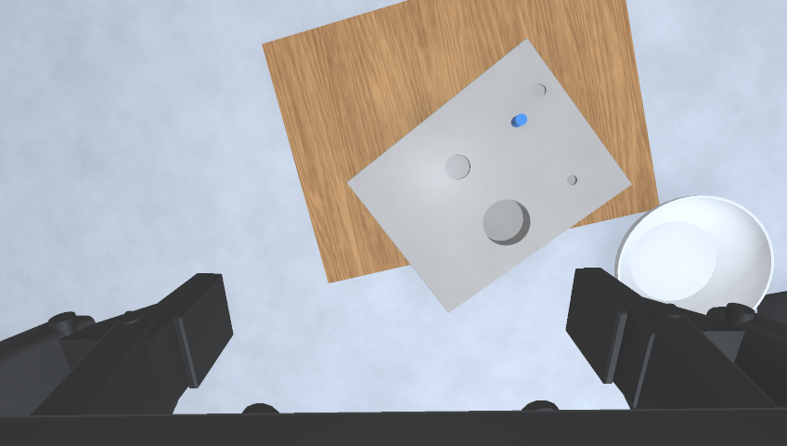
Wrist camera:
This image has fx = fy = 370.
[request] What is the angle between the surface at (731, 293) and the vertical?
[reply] 46°.
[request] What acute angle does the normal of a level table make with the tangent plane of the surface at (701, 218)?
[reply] 58°.
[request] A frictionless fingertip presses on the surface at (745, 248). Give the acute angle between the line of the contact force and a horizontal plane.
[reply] 43°.
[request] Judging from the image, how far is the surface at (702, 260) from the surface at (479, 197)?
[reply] 23.9 cm.
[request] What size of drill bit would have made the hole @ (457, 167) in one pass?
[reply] 2.3 cm.
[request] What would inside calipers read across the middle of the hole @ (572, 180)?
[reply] 0.9 cm.
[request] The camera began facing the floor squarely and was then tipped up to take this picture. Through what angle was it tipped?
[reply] 9°.
